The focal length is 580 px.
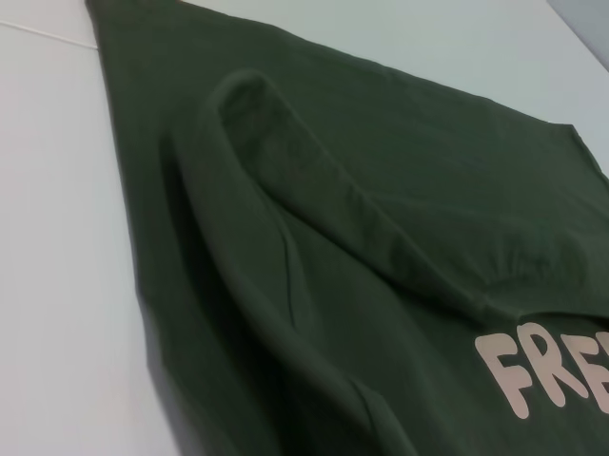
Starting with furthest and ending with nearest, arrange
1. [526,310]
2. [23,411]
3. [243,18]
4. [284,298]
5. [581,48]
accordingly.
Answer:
[581,48] > [243,18] > [526,310] > [284,298] > [23,411]

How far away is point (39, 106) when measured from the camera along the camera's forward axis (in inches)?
10.74

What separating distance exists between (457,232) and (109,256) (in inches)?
9.34

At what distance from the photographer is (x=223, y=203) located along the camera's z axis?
264mm

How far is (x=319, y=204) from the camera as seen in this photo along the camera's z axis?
0.295 metres

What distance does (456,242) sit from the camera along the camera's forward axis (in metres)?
0.380

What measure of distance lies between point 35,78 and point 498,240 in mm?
307

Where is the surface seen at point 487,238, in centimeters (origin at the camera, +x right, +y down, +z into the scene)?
(13.2, 0.5, 40.4)

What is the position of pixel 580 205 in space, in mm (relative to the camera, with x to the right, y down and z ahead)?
(256, -24, 530)

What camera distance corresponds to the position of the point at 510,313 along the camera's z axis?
13.87 inches

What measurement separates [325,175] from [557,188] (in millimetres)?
317

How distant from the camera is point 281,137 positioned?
0.976 ft

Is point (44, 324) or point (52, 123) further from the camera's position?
point (52, 123)

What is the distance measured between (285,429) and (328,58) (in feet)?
1.063

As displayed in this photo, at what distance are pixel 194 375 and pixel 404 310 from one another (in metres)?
0.127

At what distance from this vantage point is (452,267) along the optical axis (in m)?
0.359

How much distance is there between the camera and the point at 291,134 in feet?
0.980

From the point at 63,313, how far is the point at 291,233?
0.112 meters

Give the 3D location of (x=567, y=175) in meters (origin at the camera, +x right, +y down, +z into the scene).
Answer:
(0.259, -0.055, 0.563)

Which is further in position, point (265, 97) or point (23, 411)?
point (265, 97)

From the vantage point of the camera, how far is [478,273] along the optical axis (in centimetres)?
36.9

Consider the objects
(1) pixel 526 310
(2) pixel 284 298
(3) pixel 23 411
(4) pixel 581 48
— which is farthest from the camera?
(4) pixel 581 48

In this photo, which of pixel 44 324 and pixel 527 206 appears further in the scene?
pixel 527 206
